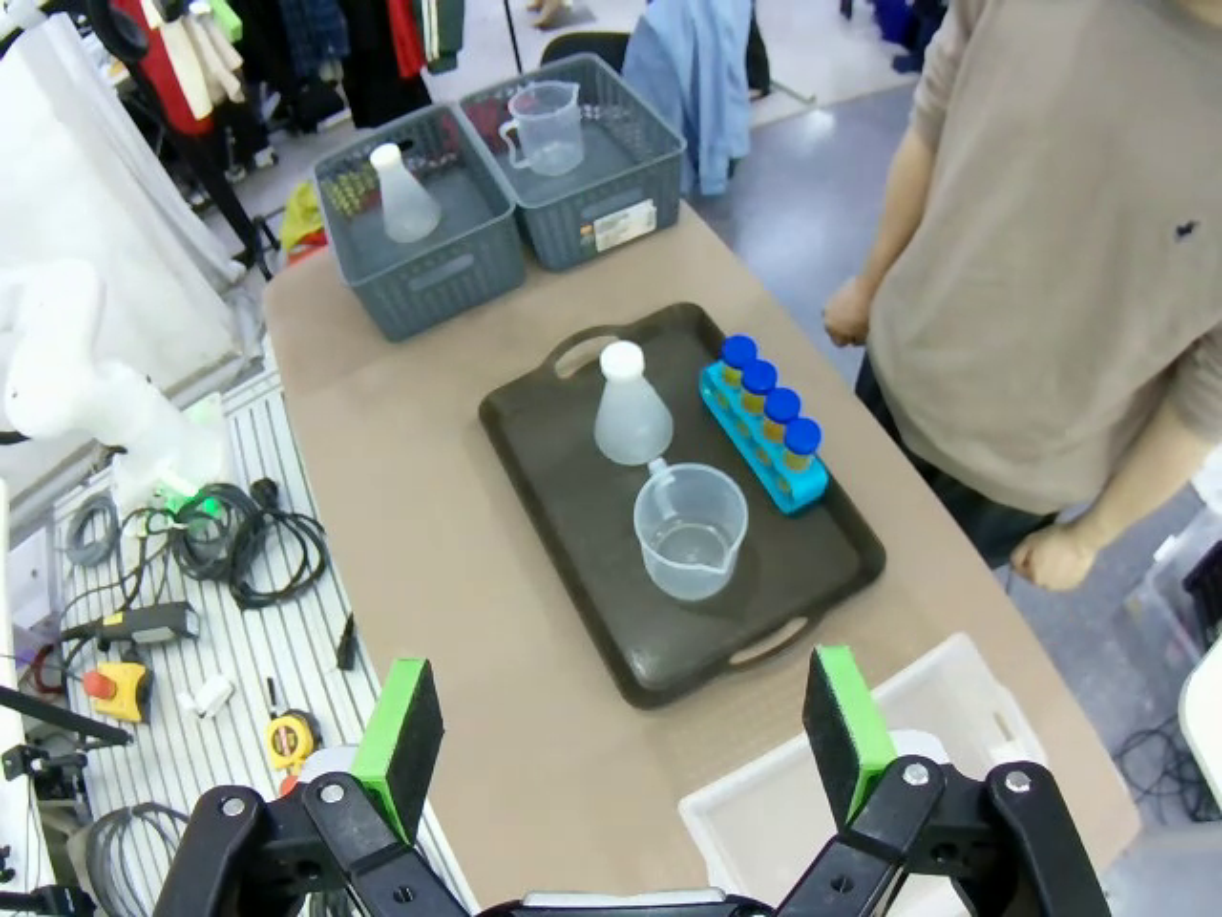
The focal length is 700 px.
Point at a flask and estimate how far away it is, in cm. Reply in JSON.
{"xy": [627, 404], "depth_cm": 66.0}
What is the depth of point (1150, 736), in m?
1.24
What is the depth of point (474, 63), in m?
2.62
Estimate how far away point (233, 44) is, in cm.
147.3
